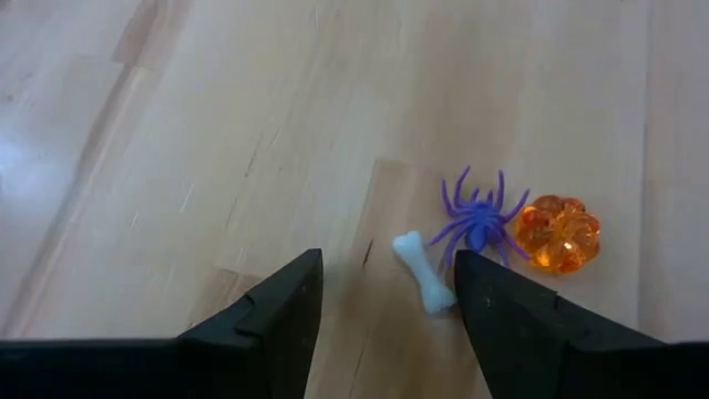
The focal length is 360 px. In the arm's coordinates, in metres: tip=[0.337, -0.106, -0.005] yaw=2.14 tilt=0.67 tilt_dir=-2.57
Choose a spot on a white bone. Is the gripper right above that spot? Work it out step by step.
White bone: pixel (423, 272)
Spot straight below the gripper: (390, 266)
Gap right in the picture ~ 0.010 m
Gap up in the picture ~ -0.003 m
Picture right, in the arm's axes = (cos(yaw), sin(yaw)) = (cos(2.14), sin(2.14)) = (-0.539, 0.842)
Picture up, in the arm's axes = (-sin(yaw), cos(yaw)) = (-0.842, -0.539)
Move = gap right * picture right + gap up * picture up = 0.010 * (-0.539, 0.842) + (-0.003) * (-0.842, -0.539) = (-0.003, 0.010) m
New position = tip + move = (0.337, -0.106) + (-0.003, 0.010) = (0.334, -0.096) m
Length of the move = sqrt((-0.003)**2 + 0.010**2) = 0.010 m
Lined up (within 0.02 m)? 0.010 < 0.02, so yes
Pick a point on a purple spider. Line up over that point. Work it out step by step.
Purple spider: pixel (479, 216)
Spot straight below the gripper: (390, 266)
Gap right in the picture ~ 0.029 m
Gap up in the picture ~ 0.015 m
Picture right, in the arm's axes = (cos(yaw), sin(yaw)) = (cos(2.14), sin(2.14)) = (-0.539, 0.842)
Picture up, in the arm's axes = (-sin(yaw), cos(yaw)) = (-0.842, -0.539)
Move = gap right * picture right + gap up * picture up = 0.029 * (-0.539, 0.842) + 0.015 * (-0.842, -0.539) = (-0.028, 0.016) m
New position = tip + move = (0.337, -0.106) + (-0.028, 0.016) = (0.309, -0.090) m
Length of the move = sqrt((-0.028)**2 + 0.016**2) = 0.032 m
Lined up before moving (within 0.02 m)? 0.032 >= 0.02, so no
